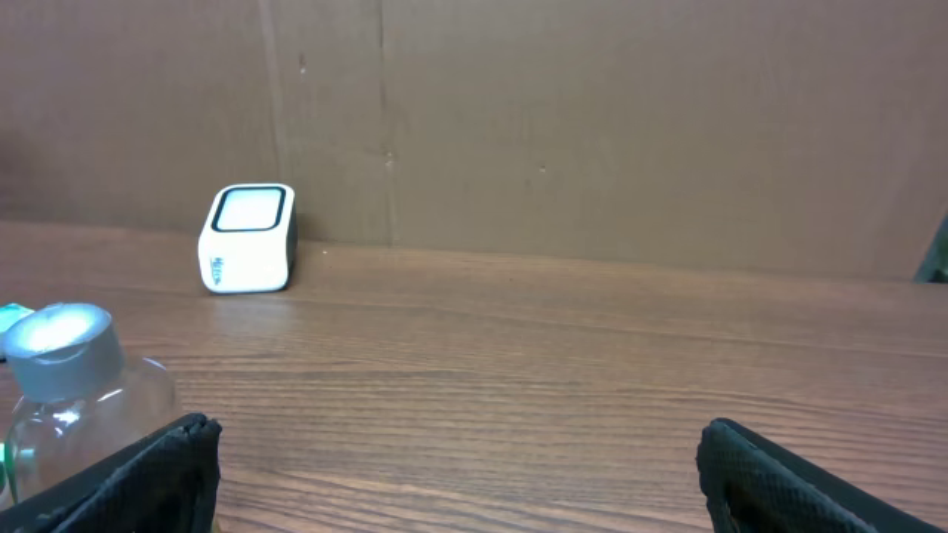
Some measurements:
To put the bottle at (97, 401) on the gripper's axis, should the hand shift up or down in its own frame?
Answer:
down
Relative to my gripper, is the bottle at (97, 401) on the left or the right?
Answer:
left
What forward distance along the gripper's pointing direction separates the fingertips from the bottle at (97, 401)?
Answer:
68 mm
